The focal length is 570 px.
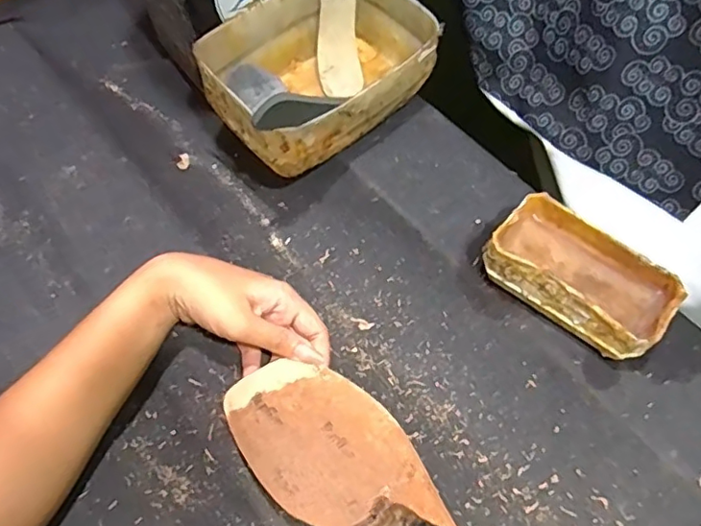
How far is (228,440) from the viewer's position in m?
0.37

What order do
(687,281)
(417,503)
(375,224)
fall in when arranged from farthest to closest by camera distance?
(687,281) → (375,224) → (417,503)

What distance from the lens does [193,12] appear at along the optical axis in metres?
0.45

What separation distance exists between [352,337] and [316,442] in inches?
4.46

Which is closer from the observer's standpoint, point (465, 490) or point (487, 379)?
point (465, 490)

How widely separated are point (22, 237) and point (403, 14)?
36.2 centimetres

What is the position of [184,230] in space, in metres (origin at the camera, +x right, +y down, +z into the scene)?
(-0.133, -0.025, 0.461)

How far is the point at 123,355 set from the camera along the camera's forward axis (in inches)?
13.81

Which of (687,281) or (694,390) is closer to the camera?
(694,390)

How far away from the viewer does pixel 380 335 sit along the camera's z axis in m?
0.45

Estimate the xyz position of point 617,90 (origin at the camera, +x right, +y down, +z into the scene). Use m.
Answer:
(0.225, -0.144, 0.495)

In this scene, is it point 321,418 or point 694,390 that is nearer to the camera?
point 321,418

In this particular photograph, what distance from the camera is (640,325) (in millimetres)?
403

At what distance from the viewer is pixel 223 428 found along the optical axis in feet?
1.24

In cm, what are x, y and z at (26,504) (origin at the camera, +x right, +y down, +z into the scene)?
(-18.7, 14.0, 32.2)

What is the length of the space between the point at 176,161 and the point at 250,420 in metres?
0.27

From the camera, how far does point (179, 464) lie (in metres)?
0.37

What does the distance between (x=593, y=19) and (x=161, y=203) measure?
1.280 feet

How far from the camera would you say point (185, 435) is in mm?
377

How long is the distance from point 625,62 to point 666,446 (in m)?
0.31

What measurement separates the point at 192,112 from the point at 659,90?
1.357ft

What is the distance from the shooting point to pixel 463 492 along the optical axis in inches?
14.90

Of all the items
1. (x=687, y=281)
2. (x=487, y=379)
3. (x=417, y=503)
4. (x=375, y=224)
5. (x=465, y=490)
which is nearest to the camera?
(x=417, y=503)
